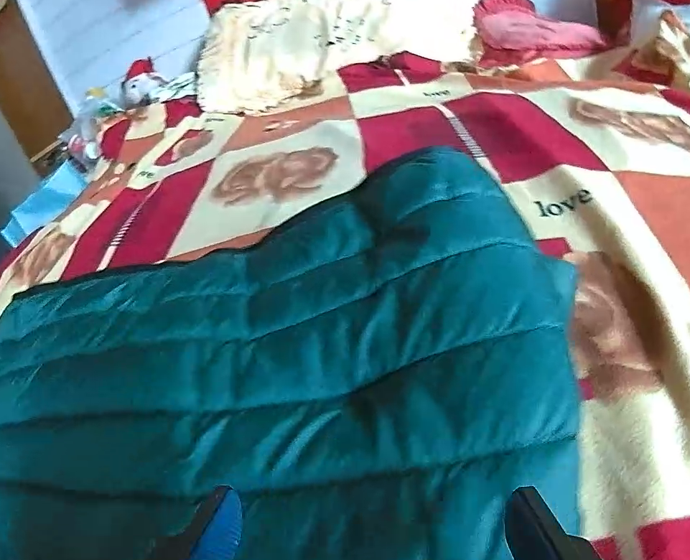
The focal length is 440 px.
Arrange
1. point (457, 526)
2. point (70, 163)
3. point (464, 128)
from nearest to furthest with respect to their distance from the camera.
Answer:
point (457, 526) → point (464, 128) → point (70, 163)

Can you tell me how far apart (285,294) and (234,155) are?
0.577 meters

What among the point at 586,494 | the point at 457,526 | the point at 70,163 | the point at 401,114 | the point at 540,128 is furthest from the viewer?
the point at 70,163

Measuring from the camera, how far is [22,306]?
1.046 feet

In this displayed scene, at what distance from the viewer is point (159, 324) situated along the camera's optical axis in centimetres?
24.3

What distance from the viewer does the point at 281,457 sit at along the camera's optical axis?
16.4 cm

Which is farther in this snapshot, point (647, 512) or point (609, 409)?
point (609, 409)

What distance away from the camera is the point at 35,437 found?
0.692 ft

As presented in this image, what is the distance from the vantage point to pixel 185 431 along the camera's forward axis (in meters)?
0.185

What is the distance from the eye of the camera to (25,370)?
0.839ft

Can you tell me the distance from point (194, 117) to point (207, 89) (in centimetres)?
8.6

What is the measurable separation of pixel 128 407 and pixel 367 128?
1.789 feet

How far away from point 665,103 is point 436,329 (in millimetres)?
666

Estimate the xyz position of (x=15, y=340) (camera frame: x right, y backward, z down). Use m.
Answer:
(-0.273, -0.291, 0.033)

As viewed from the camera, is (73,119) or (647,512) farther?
(73,119)

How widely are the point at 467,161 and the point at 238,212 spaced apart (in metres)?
0.354

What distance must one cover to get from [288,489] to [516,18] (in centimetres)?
119.0

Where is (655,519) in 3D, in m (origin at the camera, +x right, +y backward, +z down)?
(0.152, -0.151, 0.107)

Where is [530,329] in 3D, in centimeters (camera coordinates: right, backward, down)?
(7.3, -16.4, 1.7)

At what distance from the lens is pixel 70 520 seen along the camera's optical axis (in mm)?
168

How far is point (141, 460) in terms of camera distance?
0.592ft

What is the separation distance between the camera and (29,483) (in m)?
0.189

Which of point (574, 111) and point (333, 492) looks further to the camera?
point (574, 111)
